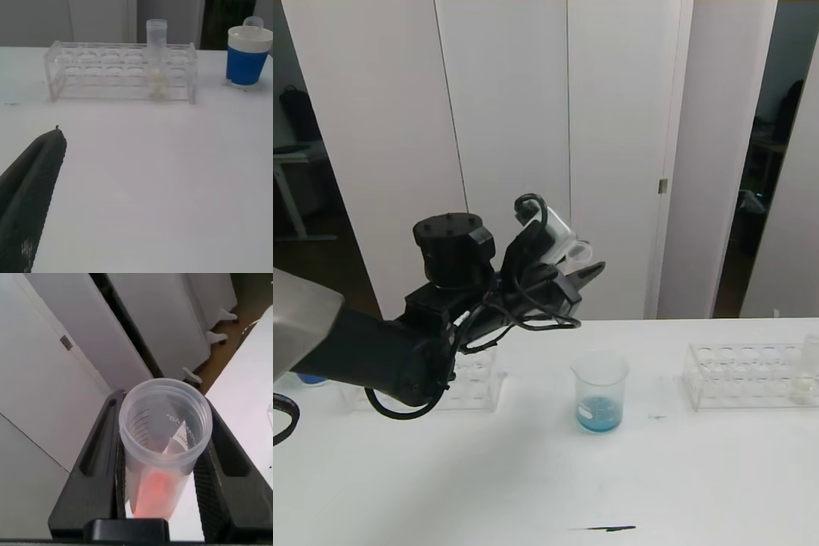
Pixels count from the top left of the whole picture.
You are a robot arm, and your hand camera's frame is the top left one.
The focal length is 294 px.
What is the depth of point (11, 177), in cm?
9.1
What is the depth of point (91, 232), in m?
0.291
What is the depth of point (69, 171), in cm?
35.5
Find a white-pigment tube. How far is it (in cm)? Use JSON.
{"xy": [156, 57], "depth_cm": 46.4}
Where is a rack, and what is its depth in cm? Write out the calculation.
Location: (122, 71)
Edge pixels: (46, 71), (196, 73)
Apparent size = sqrt((196 - 46)^2 + (73 - 71)^2) = 150 px
Actual size ≈ 23.9 cm
Depth = focal length * actual size / apparent size = 294 * 23.9 / 150 = 46.8 cm
